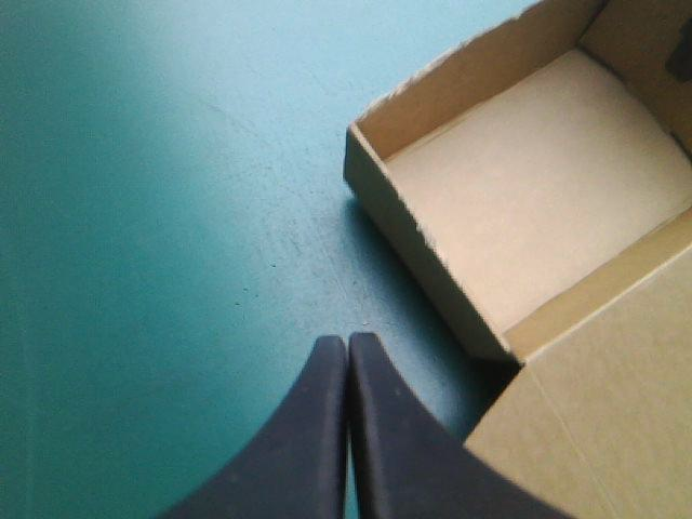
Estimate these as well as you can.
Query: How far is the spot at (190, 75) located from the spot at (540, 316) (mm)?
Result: 363mm
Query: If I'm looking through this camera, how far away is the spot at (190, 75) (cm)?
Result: 49.3cm
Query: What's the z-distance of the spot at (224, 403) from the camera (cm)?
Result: 38.9cm
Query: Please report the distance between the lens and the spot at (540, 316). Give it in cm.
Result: 37.5cm
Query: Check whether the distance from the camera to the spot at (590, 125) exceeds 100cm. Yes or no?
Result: No
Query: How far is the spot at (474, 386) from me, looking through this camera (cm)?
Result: 39.7cm
